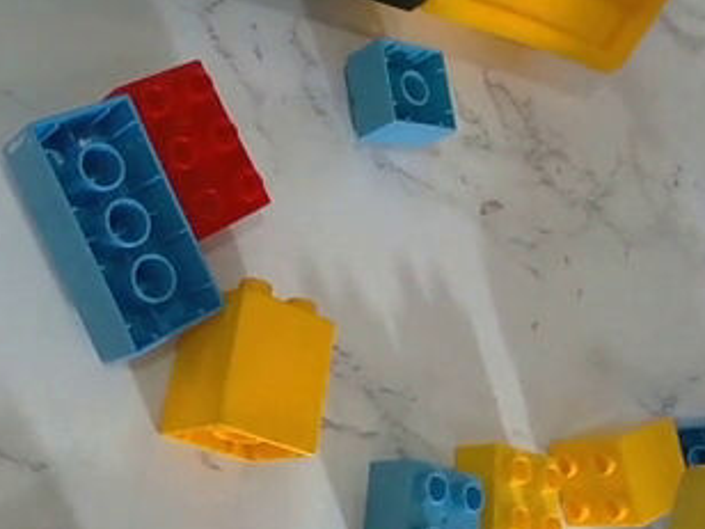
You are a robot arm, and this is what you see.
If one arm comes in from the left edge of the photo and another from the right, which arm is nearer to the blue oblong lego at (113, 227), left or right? left
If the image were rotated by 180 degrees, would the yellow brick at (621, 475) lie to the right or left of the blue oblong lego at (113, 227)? left
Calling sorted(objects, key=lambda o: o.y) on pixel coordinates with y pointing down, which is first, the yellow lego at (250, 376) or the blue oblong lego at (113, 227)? the blue oblong lego
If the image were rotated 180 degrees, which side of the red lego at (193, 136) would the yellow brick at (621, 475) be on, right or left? left
